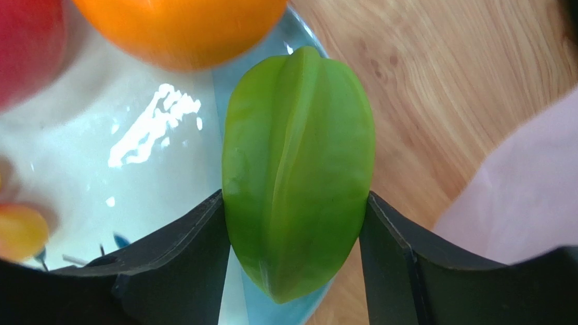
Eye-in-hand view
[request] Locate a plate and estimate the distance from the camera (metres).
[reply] (x=144, y=132), 0.148 metres
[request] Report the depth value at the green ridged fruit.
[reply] ~0.105 metres
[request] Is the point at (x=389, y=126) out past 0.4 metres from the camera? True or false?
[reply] false
